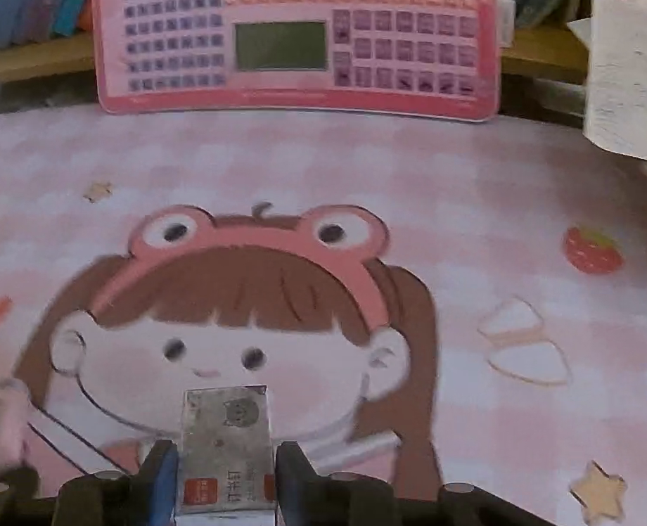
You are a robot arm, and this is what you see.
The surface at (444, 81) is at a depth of 356 millimeters.
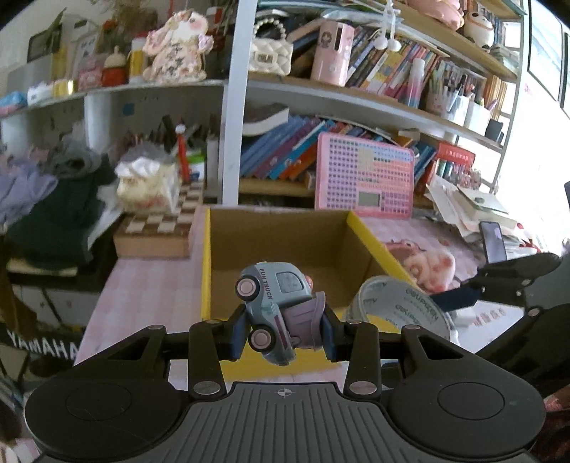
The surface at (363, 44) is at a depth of 552 millimeters.
